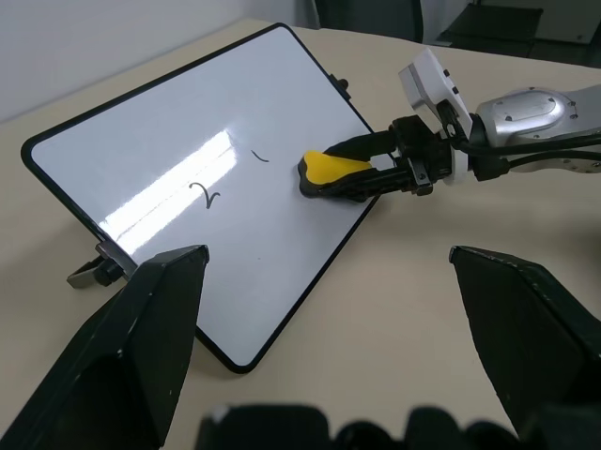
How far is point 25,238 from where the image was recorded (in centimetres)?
37.3

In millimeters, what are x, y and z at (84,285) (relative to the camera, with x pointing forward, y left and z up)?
(322, 194, -52)

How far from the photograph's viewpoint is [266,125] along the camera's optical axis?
35.0 cm

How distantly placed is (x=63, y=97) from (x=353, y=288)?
626mm

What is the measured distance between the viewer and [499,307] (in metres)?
0.081

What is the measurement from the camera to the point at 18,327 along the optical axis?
0.980 feet

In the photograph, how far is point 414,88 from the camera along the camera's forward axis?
0.945 ft

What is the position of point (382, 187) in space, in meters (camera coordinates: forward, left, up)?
(0.333, -0.071, 0.036)

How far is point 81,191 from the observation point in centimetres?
24.3

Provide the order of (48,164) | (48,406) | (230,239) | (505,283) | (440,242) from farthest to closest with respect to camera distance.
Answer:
1. (440,242)
2. (230,239)
3. (48,164)
4. (505,283)
5. (48,406)

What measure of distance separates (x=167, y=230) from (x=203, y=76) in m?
0.152

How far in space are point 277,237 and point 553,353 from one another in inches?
10.29

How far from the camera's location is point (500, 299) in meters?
0.080

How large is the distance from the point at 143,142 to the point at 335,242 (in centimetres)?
18.6

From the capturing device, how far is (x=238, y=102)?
0.341m

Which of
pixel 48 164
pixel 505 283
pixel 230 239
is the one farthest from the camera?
pixel 230 239

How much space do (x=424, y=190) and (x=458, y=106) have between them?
3.08 inches

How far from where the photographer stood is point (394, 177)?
0.322 meters

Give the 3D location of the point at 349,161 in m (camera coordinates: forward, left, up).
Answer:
(0.352, -0.044, 0.062)

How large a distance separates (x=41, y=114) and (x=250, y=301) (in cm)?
52.6

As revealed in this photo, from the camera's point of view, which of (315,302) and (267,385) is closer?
(267,385)

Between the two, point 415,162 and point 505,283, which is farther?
point 415,162

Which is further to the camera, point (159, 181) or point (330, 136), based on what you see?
point (330, 136)
